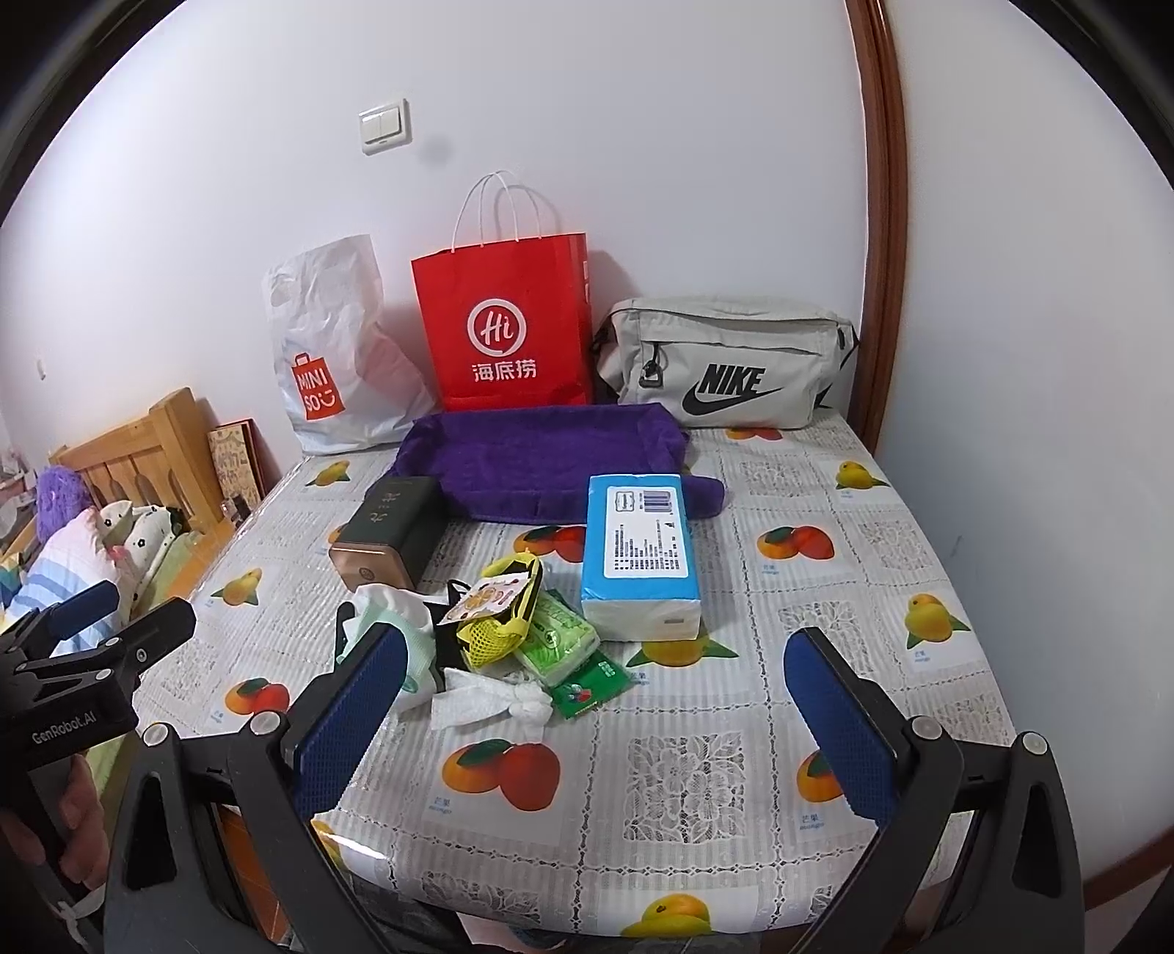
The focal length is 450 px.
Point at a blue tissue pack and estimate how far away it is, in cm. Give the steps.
Location: (642, 594)
Edge pixels: (583, 557), (693, 557)
Apparent size = 693 - 583 = 110 px
Physical size ≈ 8.6 cm
Depth = focal length × physical size / apparent size = 450 × 8.6 / 110 = 35.2 cm
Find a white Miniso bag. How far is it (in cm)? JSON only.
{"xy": [352, 392], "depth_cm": 55.9}
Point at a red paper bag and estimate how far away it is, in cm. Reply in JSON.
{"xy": [507, 310], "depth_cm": 56.5}
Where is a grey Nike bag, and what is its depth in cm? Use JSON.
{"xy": [723, 362], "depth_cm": 57.4}
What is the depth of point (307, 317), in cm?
49.4
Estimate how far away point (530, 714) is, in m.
0.286
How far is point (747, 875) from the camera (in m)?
0.192
